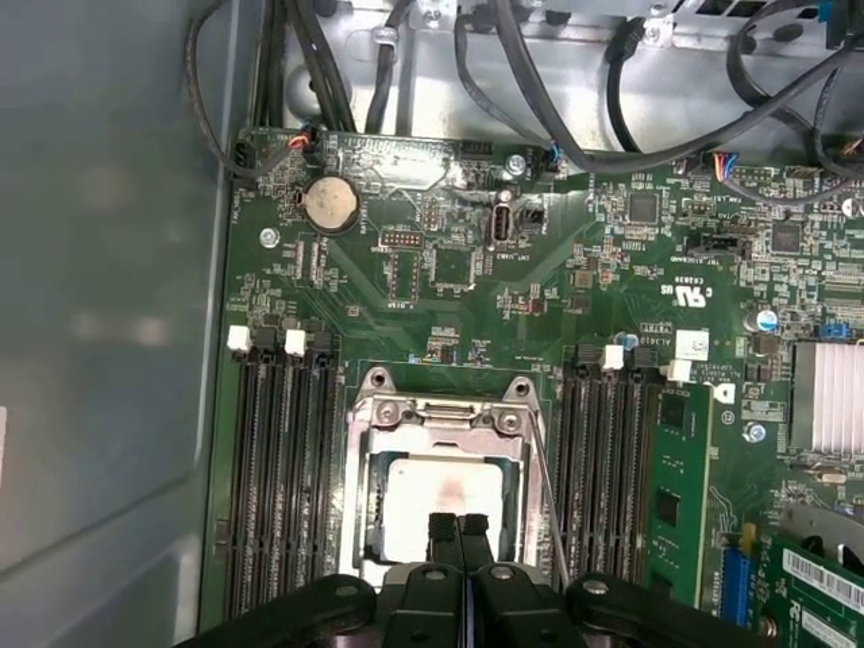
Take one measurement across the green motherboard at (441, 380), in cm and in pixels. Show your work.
Real size ≈ 22.6 cm
Edges: (218, 380), (794, 380)
Size in the image = 794 − 218 = 576 px
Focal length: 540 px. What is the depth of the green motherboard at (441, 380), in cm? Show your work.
Distance = focal length × real size / size in the image = 540 × 22.6 / 576 = 21.2 cm
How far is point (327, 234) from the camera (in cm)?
20.9
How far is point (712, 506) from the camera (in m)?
0.208
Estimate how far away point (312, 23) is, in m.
0.217
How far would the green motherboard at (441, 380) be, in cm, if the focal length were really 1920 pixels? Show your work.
Distance = focal length × real size / size in the image = 1920 × 22.6 / 576 = 75.3 cm
